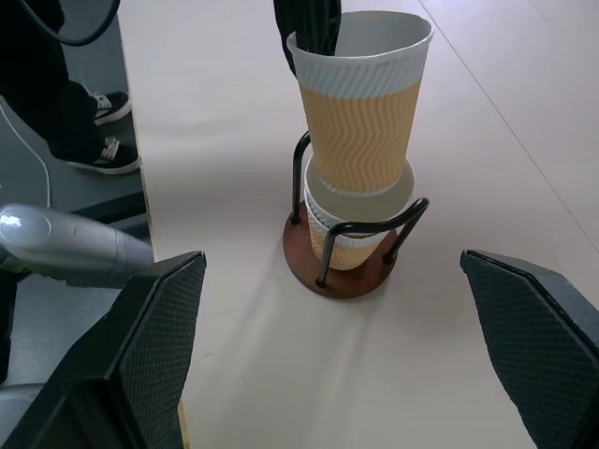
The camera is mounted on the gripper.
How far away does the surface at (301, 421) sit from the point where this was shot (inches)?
About 10.6 inches
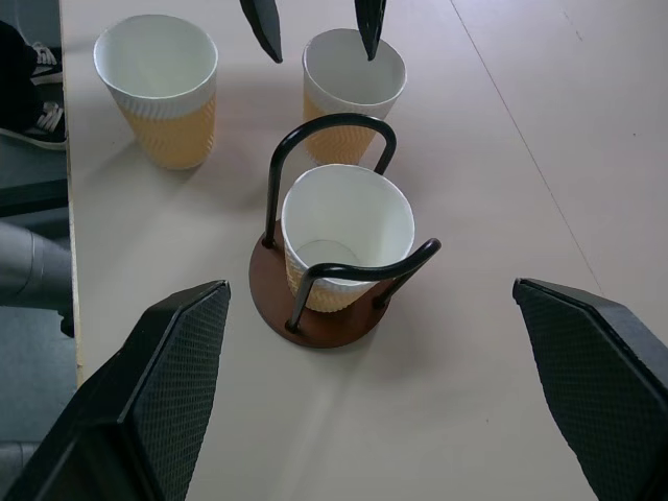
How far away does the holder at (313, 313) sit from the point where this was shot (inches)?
About 10.9 inches
